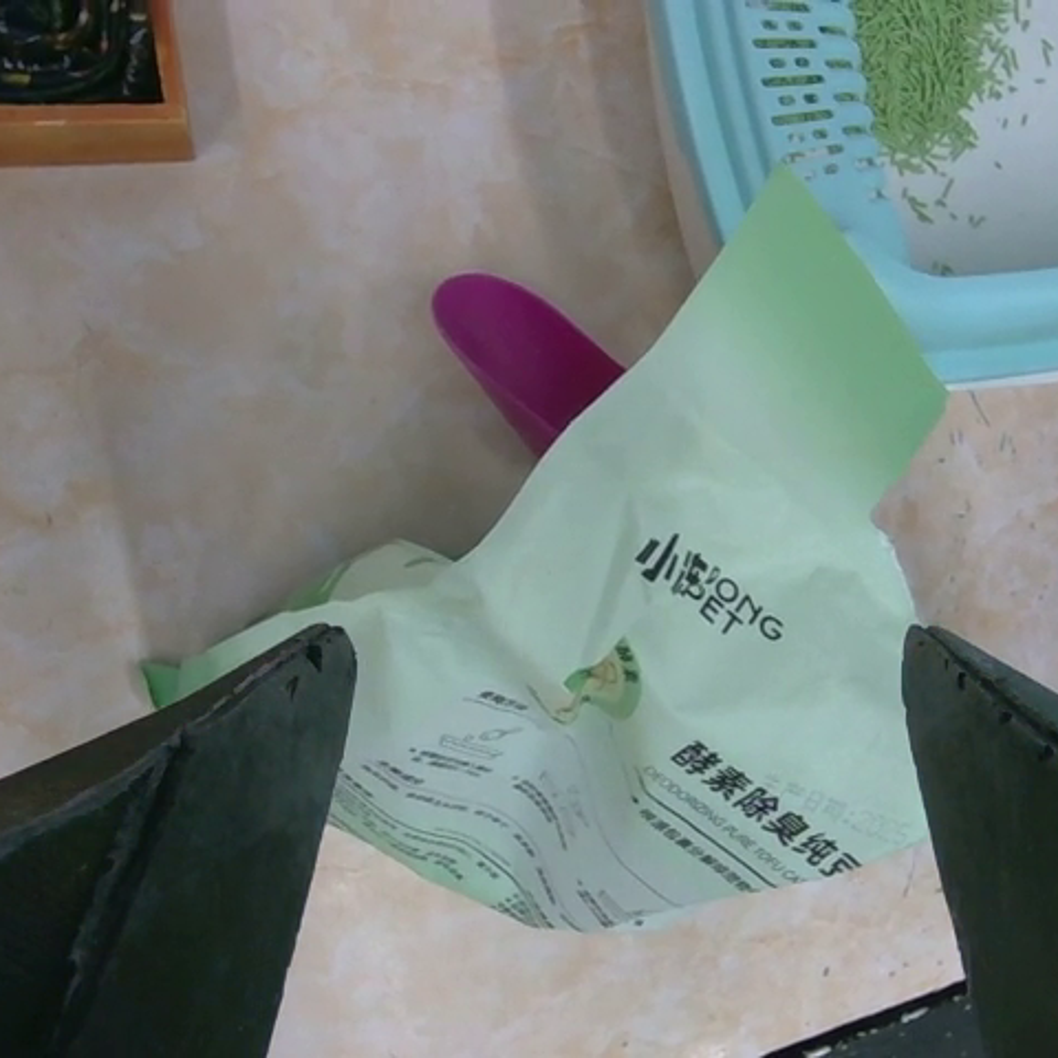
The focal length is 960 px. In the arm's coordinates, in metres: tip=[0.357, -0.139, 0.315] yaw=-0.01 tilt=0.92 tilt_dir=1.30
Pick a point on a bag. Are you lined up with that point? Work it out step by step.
Bag: at (627, 750)
Spot straight below the gripper: (518, 614)
Gap right in the image ≈ 0.041 m
Gap up in the image ≈ -0.044 m
Image right, in the arm's axes = (cos(yaw), sin(yaw)) = (cos(-0.01), sin(-0.01)) = (1.000, -0.010)
Image up, in the arm's axes = (-sin(yaw), cos(yaw)) = (0.010, 1.000)
Move = gap right × image right + gap up × image up = 0.041 × (1.000, -0.010) + (-0.044) × (0.010, 1.000) = (0.041, -0.044) m
Target = tip + move = (0.357, -0.139) + (0.041, -0.044) = (0.398, -0.183) m
Length of the move = √(0.041² + (-0.044)²) = 0.060 m
Lined up (within 0.02 m)? 0.060 ≥ 0.02, so no
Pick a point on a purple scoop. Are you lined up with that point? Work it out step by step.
Purple scoop: at (543, 369)
Spot straight below the gripper: (518, 614)
Gap right in the image ≈ 0.053 m
Gap up in the image ≈ 0.093 m
Image right, in the arm's axes = (cos(yaw), sin(yaw)) = (cos(-0.01), sin(-0.01)) = (1.000, -0.010)
Image up, in the arm's axes = (-sin(yaw), cos(yaw)) = (0.010, 1.000)
Move = gap right × image right + gap up × image up = 0.053 × (1.000, -0.010) + 0.093 × (0.010, 1.000) = (0.054, 0.092) m
Target = tip + move = (0.357, -0.139) + (0.054, 0.092) = (0.411, -0.047) m
Length of the move = √(0.054² + 0.092²) = 0.107 m
Lined up (within 0.02 m)? 0.107 ≥ 0.02, so no
